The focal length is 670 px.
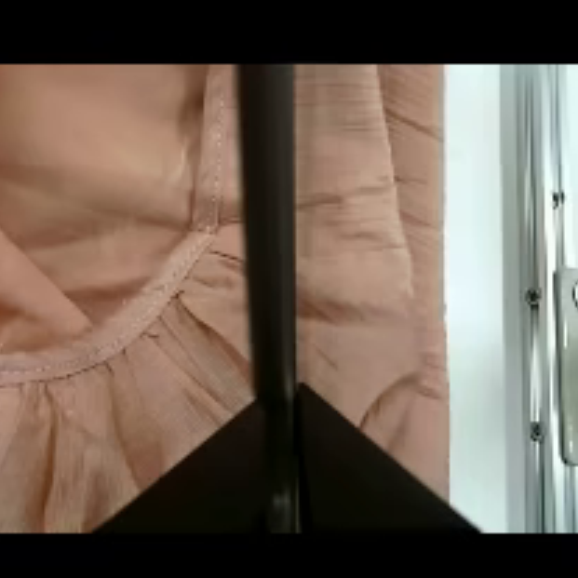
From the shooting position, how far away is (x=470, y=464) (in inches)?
12.39

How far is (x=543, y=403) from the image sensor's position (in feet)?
1.097

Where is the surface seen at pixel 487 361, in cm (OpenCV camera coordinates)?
(9.7, 3.6, 33.1)

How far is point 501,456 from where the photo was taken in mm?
323

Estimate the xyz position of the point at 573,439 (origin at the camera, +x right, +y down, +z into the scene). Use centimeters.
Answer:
(13.8, 7.3, 32.7)

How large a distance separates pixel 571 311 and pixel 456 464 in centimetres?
10.1

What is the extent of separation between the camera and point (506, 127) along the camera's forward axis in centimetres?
36.8

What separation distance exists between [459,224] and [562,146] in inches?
3.56

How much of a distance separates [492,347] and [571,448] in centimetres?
6.1

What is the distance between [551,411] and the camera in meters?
0.332

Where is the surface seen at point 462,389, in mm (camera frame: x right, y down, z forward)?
(83, 48, 322)

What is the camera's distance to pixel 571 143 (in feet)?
1.258

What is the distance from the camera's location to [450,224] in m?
0.339

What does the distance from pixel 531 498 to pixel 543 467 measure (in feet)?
0.053

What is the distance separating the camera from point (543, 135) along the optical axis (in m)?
0.376

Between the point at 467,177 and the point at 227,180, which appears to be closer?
the point at 227,180

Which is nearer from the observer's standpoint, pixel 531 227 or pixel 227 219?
pixel 227 219

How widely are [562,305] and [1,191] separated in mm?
267

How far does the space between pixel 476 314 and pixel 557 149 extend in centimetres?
11.4

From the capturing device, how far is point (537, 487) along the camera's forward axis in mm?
326
